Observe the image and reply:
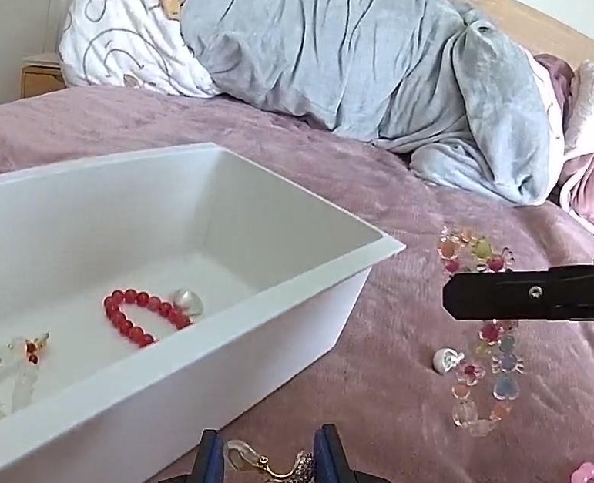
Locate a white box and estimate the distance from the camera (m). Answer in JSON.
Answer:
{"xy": [3, 225], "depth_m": 0.242}

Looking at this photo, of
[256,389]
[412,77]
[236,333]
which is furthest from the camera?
[412,77]

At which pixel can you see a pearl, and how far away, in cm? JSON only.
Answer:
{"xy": [188, 300], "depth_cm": 33.9}

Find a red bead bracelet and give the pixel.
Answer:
(142, 317)

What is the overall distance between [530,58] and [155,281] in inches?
33.79

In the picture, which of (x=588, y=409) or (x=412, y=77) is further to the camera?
(x=412, y=77)

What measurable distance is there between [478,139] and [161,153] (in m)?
0.66

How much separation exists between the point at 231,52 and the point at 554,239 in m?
0.69

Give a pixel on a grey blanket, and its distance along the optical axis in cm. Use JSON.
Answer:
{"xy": [357, 40], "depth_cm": 92.1}

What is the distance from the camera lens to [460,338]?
387 millimetres

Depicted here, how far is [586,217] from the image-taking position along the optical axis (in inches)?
36.34

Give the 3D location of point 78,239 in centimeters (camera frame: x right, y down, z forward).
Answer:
(-14.7, -0.5, 29.8)

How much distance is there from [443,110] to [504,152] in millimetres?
151

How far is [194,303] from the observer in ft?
1.12

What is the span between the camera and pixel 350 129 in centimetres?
99.3

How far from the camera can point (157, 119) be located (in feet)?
2.44

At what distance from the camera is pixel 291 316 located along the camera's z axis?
22.9cm

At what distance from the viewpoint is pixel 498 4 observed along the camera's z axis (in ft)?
4.23

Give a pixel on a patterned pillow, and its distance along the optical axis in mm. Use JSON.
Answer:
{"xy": [119, 25], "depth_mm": 846}

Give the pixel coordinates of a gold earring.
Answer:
(275, 481)

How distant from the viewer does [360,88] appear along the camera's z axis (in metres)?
0.95

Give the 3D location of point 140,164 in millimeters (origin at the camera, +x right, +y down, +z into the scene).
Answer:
(-108, -57, 318)

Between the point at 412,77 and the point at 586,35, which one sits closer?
the point at 412,77
